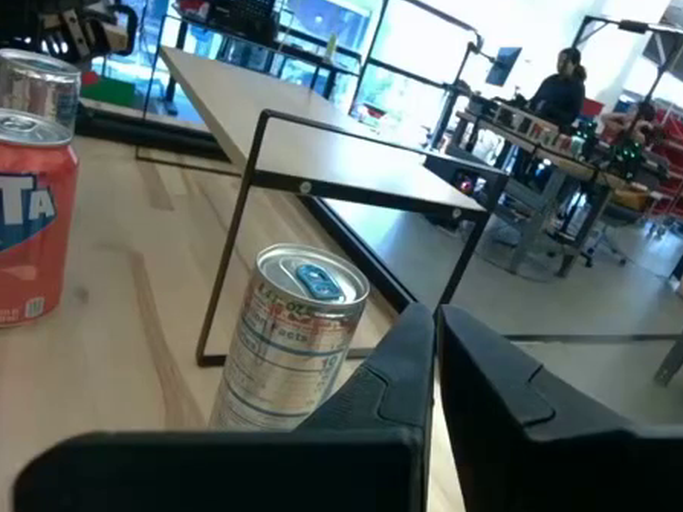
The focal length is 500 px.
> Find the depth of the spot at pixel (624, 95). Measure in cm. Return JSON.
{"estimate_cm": 401}
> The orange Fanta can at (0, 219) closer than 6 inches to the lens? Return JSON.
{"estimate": false}
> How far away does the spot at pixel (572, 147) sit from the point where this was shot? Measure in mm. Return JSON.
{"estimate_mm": 3021}
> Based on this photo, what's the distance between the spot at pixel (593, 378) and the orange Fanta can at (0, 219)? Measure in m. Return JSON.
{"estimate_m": 2.49}
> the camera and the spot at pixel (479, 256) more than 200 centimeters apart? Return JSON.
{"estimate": true}
